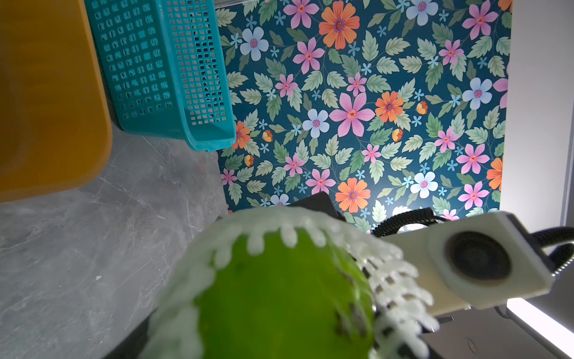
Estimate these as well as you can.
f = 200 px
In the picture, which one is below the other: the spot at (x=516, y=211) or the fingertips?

the fingertips

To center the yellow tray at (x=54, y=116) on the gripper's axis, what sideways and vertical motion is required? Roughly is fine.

left 0.18 metres, up 0.06 metres

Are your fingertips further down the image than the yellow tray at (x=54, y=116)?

yes

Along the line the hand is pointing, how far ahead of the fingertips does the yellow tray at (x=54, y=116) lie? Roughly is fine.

approximately 0.11 metres

